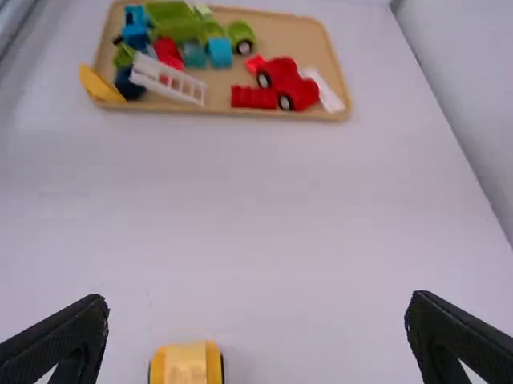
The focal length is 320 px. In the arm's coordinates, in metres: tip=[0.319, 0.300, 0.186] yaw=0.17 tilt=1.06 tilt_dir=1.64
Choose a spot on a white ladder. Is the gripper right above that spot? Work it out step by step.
White ladder: at (171, 83)
Going straight down, the gripper lands at: (219, 370)
Offset right in the picture: about -0.089 m
Offset up in the picture: about 0.342 m
Picture right, in the arm's axes = (cos(yaw), sin(yaw)) = (cos(0.17), sin(0.17)) = (0.986, 0.169)
Picture up, in the arm's axes = (-sin(yaw), cos(yaw)) = (-0.169, 0.986)
Move = offset right * picture right + offset up * picture up = -0.089 * (0.986, 0.169) + 0.342 * (-0.169, 0.986) = (-0.146, 0.322) m
Goal = tip + move = (0.319, 0.300) + (-0.146, 0.322) = (0.173, 0.622) m
Length of the move = sqrt((-0.146)^2 + 0.322^2) = 0.354 m
Lined up (within 0.02 m)? 0.354 >= 0.02, so no
